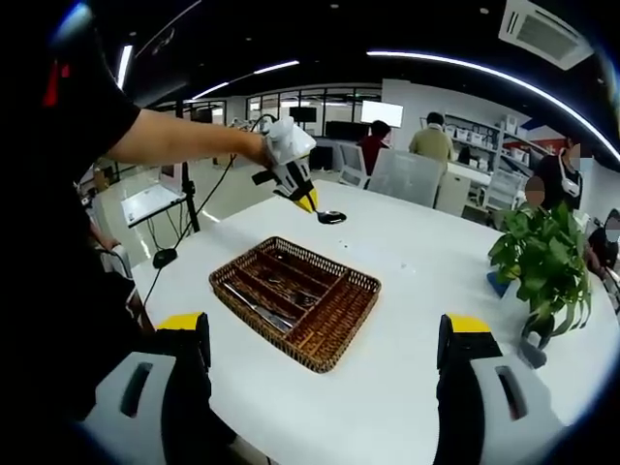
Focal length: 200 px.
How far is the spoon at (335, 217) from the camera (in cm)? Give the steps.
Actual span ≈ 6.0 cm
Edge pixels: (317, 217), (346, 217)
Span in the image = 346 − 317 = 29 px
Depth = focal length × actual span ÷ span in the image = 200 × 6.0 ÷ 29 = 41.4 cm
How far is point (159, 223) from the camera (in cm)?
239.6
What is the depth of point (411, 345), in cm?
34.9
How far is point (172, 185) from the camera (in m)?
0.655
